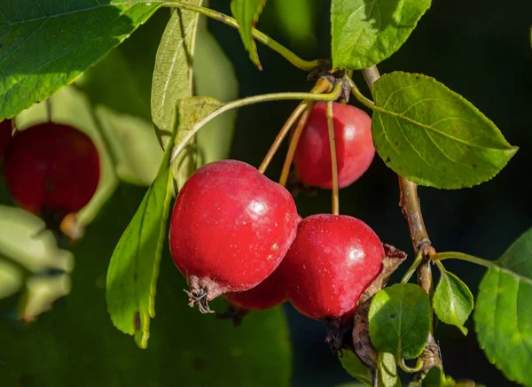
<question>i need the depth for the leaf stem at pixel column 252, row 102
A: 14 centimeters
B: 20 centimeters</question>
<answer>B</answer>
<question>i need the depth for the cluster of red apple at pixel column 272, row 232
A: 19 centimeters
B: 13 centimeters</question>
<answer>A</answer>
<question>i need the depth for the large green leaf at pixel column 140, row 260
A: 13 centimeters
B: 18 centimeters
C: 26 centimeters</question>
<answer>B</answer>
